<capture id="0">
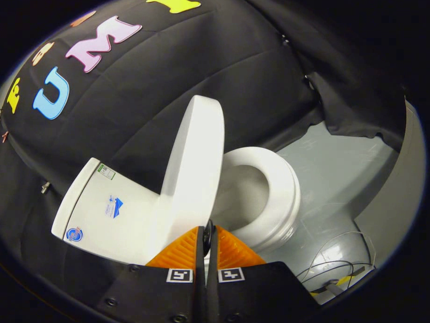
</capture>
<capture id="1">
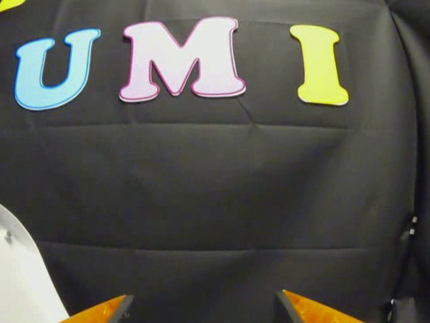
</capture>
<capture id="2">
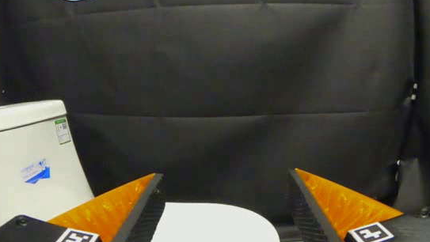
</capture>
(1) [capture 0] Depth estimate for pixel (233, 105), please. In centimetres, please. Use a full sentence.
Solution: Pixel (233, 105) has a depth from the camera of 77.3 centimetres.
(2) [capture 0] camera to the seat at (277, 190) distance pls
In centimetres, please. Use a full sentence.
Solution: The seat at (277, 190) sits 32.4 centimetres from the camera.
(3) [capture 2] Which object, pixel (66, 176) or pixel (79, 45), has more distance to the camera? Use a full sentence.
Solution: Of pixel (66, 176) and pixel (79, 45), the one sitting further away is pixel (79, 45).
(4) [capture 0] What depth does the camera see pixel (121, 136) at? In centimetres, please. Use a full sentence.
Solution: Measured from the camera, pixel (121, 136) is 71.3 centimetres away.
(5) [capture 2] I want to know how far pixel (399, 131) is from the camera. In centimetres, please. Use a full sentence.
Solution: Pixel (399, 131) lies at roughly 77.2 centimetres from the camera.
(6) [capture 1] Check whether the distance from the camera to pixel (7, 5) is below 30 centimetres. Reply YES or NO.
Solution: NO
